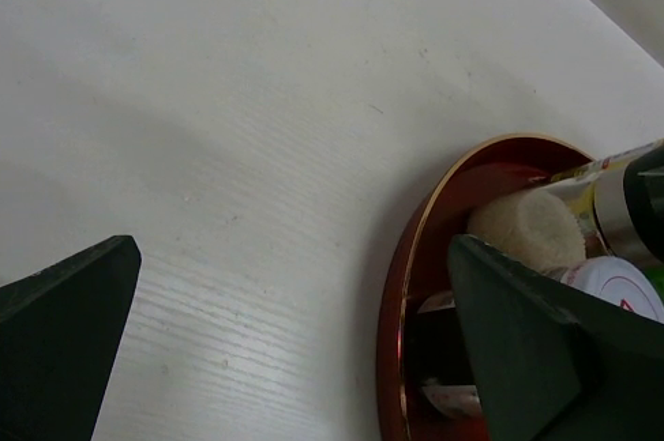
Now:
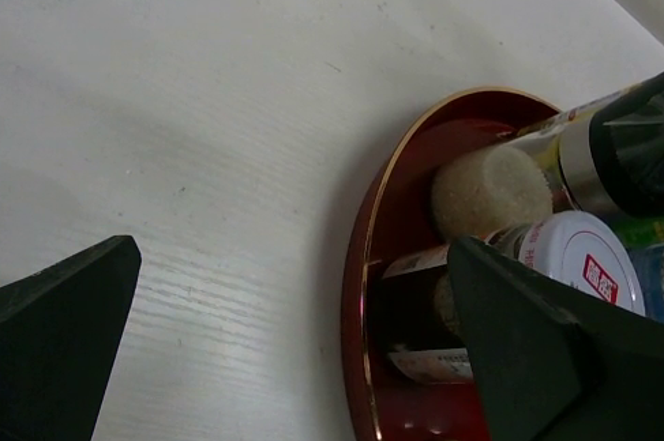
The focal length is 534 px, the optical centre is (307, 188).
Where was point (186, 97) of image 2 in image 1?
[240, 133]
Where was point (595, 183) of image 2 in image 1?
[629, 230]
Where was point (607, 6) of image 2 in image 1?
[641, 57]
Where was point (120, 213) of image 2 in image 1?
[177, 237]
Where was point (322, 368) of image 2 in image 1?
[357, 397]
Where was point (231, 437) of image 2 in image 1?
out of view
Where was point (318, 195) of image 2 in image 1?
[358, 230]
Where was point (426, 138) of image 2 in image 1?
[462, 179]
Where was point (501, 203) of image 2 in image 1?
[535, 246]
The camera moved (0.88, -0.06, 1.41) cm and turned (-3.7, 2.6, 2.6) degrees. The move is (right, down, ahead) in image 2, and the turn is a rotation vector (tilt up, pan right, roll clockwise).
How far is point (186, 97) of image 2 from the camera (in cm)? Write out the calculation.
Same point in image 1: (240, 133)
Lens distortion: small
Corrected for the turn = (240, 133) rotated by (3.7, -2.6, -2.6) degrees = (211, 101)
Parallax in x = 211 − 186 = 25 px
Pixels from centre = 211 − 307 = -96 px
Depth = (focal length × move right − pixels from centre × move ahead) ÷ parallax = (534 × 0.88 − (-96) × 1.41) ÷ 25 = (469.92 − (-135.36)) ÷ 25 = 605.28 ÷ 25 = 24.2 cm
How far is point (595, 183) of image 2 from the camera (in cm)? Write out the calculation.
Same point in image 1: (629, 230)
Lens distortion: small
Corrected for the turn = (629, 230) rotated by (3.7, -2.6, -2.6) degrees = (597, 181)
Parallax in x = 597 − 595 = 2 px, too small to triangulate
Depth ≈ 22.1 cm
